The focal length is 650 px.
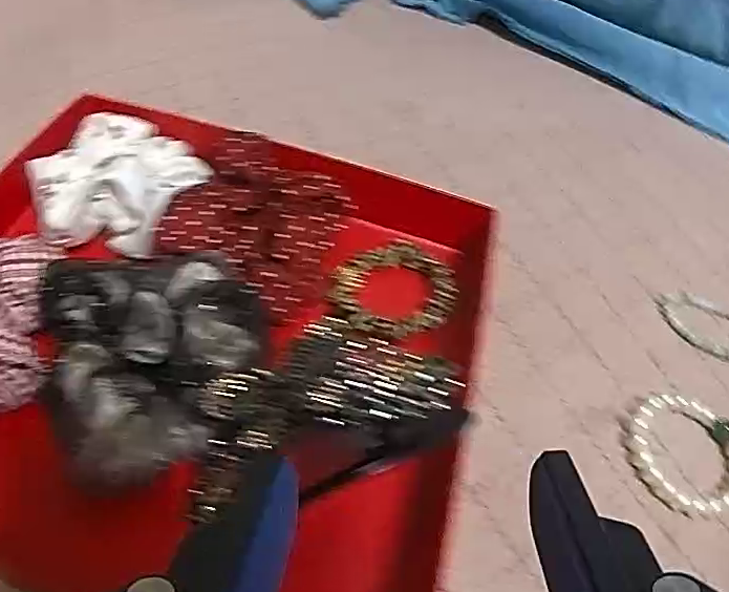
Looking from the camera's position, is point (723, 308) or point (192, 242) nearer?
point (192, 242)

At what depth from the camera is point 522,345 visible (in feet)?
1.010

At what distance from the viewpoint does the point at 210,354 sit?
21.9cm

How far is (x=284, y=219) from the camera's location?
285mm

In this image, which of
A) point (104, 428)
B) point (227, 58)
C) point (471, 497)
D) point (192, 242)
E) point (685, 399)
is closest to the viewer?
point (104, 428)

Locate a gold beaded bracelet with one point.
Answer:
[395,287]

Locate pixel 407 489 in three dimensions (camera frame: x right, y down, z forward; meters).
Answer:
(0.016, 0.075, 0.243)

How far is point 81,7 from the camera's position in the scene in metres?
0.459

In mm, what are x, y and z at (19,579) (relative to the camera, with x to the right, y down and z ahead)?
(-117, 93, 177)

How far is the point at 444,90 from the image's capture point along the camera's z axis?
0.452m

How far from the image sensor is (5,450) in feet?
0.712

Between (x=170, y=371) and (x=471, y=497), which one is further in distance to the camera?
(x=471, y=497)

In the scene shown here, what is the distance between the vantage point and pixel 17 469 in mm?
213

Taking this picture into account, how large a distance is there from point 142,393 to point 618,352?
0.233 m

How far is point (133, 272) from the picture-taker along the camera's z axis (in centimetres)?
22.2

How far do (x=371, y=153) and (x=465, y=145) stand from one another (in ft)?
0.218

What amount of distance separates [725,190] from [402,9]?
31.7 cm

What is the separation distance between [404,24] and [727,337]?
1.184 ft
